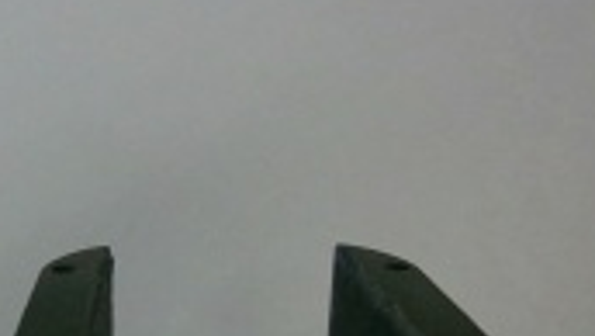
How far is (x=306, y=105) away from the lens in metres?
0.194

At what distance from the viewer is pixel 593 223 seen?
179 millimetres

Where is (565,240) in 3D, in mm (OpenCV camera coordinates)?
(57, 16, 175)

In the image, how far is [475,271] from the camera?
0.546ft

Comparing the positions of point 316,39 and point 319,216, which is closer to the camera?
point 319,216

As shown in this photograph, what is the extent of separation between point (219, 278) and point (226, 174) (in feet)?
0.096

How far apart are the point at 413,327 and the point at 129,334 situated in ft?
0.260

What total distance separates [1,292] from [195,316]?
0.041 m

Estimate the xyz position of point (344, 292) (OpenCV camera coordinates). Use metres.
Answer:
(0.006, 0.017, 0.101)

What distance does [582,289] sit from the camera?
0.167 metres

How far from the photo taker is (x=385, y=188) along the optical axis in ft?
0.586

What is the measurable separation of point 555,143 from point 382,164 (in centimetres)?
4.3

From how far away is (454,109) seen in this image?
7.84 inches

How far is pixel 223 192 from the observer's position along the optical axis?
173 millimetres

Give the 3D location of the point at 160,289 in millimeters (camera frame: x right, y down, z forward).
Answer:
(-28, 25, 153)

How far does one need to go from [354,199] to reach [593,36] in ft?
0.299

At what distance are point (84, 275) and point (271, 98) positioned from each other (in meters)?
0.112

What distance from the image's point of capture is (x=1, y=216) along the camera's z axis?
0.526 ft

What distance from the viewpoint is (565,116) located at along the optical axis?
0.661 feet

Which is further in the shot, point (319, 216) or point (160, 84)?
point (160, 84)
